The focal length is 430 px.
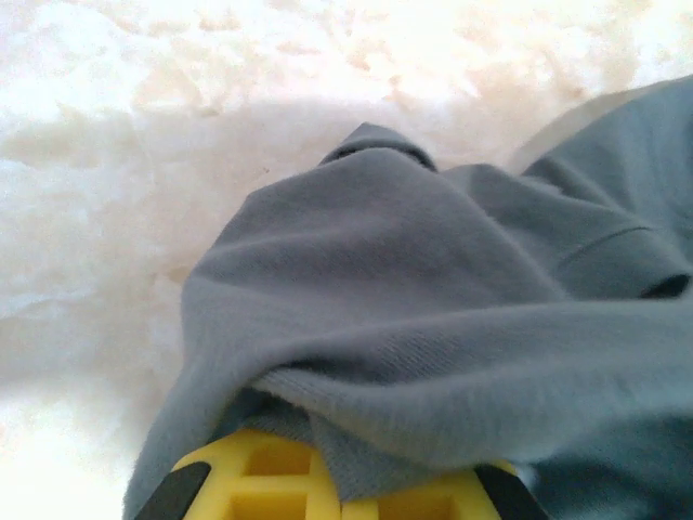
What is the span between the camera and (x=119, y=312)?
16.9cm

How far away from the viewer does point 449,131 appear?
0.237 m

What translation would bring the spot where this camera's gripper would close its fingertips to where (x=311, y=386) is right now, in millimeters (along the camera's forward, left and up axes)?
(-29, 5, 16)

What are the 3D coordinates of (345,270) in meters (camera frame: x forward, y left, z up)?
(0.112, -0.002, -0.002)

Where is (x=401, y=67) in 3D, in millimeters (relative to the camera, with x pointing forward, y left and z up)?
(234, -34, 108)

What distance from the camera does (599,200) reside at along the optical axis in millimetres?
210

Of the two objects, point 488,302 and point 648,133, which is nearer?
point 488,302

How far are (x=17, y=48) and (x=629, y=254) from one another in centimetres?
25.9

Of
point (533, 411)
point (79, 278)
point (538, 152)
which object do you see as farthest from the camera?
point (538, 152)

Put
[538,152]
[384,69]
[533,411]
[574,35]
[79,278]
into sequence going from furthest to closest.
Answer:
[574,35]
[538,152]
[384,69]
[79,278]
[533,411]

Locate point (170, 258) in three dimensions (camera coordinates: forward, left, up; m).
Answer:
(0.179, 0.071, 0.002)

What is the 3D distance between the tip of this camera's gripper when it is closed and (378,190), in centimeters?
6.4

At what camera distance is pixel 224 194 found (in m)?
0.191

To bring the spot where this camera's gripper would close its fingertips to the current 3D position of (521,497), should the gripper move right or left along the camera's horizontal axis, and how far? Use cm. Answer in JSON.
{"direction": "right", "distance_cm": 2.4}

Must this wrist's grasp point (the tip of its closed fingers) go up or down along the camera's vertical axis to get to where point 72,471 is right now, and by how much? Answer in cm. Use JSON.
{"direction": "down", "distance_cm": 4.2}

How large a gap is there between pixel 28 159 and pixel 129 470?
0.420ft

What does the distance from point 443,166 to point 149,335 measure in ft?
0.550

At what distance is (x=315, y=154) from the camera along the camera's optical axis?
20.8cm

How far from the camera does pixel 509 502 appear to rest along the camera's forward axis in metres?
0.056

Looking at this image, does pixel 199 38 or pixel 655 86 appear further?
pixel 655 86

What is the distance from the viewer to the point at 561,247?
17.2cm

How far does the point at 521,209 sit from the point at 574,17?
0.647 ft

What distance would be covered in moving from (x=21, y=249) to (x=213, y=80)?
108mm

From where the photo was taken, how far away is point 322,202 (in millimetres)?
128

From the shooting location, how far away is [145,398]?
16.7 centimetres

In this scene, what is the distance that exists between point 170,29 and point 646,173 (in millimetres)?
276

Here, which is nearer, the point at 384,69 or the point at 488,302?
the point at 488,302
